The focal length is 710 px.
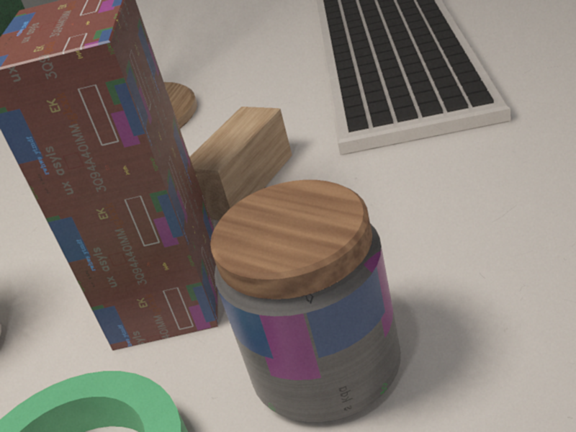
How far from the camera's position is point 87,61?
32.4cm

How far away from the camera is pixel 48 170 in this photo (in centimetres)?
35.3

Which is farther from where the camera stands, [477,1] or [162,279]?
[477,1]

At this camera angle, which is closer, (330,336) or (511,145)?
(330,336)

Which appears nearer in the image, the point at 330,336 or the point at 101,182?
the point at 330,336

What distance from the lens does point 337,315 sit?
30.6 cm

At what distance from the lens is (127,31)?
361 millimetres

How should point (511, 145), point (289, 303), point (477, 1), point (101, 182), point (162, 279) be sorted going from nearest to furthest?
1. point (289, 303)
2. point (101, 182)
3. point (162, 279)
4. point (511, 145)
5. point (477, 1)

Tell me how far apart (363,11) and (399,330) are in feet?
1.487

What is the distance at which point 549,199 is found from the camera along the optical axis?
451mm

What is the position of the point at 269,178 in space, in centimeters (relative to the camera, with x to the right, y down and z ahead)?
(-1.4, -2.8, 53.9)

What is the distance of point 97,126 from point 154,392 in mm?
134

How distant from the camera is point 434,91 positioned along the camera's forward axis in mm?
566

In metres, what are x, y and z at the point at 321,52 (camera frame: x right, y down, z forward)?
(0.034, -0.167, 0.725)

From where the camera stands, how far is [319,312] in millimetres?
302

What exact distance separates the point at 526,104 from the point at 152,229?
0.324m

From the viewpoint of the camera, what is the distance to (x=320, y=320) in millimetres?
304

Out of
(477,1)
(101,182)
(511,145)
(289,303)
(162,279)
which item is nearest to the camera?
(289,303)

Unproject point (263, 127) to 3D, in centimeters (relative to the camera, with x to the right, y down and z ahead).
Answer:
(-1.8, -6.5, 52.3)

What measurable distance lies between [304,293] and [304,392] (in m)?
0.058

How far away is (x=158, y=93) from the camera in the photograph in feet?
1.328

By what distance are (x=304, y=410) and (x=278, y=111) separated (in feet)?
0.868

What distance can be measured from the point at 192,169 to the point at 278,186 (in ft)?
0.412
